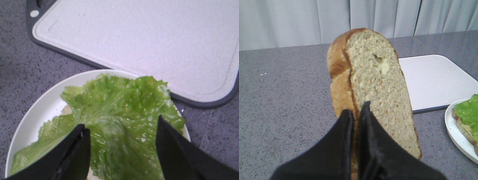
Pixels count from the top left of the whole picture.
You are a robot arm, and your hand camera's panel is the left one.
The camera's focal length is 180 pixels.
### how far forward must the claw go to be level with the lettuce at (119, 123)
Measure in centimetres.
4.8

